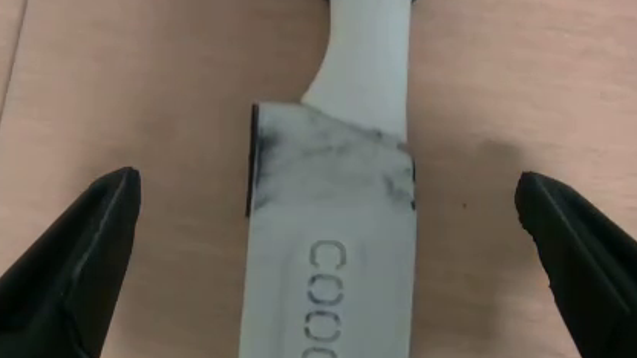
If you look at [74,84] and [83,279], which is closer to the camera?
[83,279]

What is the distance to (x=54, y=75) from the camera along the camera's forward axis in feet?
0.513

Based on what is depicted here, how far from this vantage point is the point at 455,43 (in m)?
0.170

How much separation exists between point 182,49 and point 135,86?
0.064 feet

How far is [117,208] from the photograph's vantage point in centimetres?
11.1

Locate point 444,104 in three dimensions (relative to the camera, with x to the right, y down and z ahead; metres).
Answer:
(0.041, -0.024, 0.164)

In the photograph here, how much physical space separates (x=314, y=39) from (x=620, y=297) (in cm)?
11.5

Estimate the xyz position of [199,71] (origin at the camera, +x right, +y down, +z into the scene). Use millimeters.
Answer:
(-38, -35, 161)

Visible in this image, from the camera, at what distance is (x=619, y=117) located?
0.550ft

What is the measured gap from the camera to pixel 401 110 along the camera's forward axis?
14.9 cm

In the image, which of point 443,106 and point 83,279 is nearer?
point 83,279

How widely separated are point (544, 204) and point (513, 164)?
0.141 feet

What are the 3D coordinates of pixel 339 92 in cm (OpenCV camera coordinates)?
(0.6, -2.5, 14.4)

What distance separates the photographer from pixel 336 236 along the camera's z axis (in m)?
0.134

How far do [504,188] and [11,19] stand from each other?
0.169m

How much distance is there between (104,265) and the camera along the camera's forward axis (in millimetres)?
103

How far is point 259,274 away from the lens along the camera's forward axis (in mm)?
132

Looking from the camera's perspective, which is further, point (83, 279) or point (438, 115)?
point (438, 115)

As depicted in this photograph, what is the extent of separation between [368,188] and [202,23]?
0.080m

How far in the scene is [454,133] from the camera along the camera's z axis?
162 millimetres

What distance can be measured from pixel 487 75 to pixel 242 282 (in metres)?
0.104
